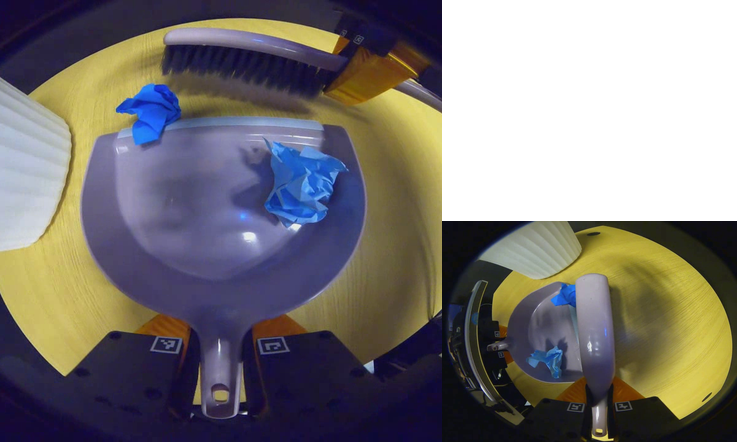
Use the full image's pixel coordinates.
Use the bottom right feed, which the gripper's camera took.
Which is further off, the dustpan near (538,327) or the grey broom near (594,333)?
Answer: The dustpan.
Tell me the distance between the grey broom near (594,333) and the dustpan near (538,327).
Answer: 20.0 centimeters.
Tell me which of the point at (673,332) and the point at (529,295) sits nearer to the lens.
Answer: The point at (673,332).
